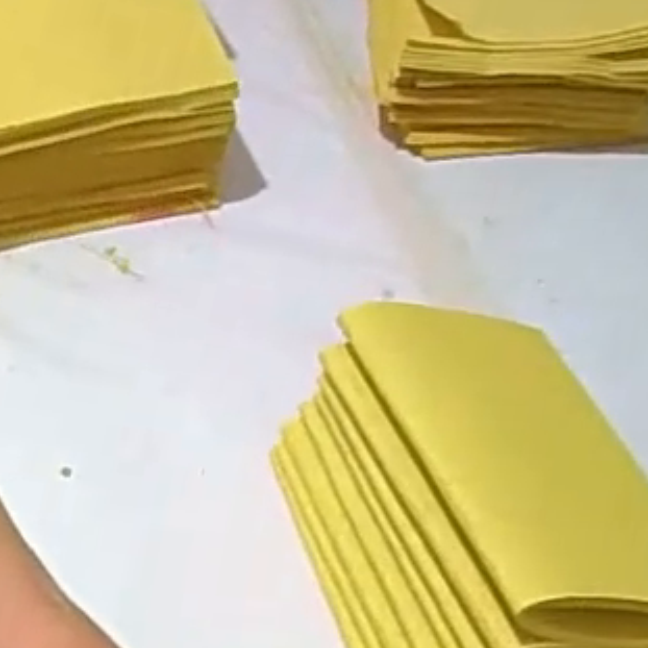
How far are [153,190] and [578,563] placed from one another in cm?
34.0

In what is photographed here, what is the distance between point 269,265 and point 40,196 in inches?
5.05

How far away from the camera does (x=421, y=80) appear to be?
70.2cm

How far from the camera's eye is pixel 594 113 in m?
0.725

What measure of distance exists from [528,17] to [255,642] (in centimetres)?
43.2

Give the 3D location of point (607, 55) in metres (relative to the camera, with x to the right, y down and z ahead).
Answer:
(0.165, -0.157, 0.698)

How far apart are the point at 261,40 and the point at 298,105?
90 mm

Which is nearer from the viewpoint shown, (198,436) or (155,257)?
(198,436)

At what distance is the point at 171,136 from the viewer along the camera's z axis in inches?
24.96

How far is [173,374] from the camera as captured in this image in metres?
0.586

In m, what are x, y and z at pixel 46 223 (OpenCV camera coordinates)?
(-0.149, -0.054, 0.631)

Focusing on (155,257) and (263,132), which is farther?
(263,132)

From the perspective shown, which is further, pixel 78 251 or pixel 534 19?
pixel 534 19

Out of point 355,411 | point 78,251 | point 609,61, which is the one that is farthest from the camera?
point 609,61

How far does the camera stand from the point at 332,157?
72.1cm

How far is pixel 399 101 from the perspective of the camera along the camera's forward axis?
71.4 centimetres

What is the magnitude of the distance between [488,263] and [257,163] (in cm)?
14.9

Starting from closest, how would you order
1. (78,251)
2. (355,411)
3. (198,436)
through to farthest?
(355,411) → (198,436) → (78,251)

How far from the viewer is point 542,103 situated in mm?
716

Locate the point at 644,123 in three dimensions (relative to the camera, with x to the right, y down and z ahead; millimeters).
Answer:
(198, -124, 741)

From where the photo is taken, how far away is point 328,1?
859 mm

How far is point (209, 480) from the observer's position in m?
0.557
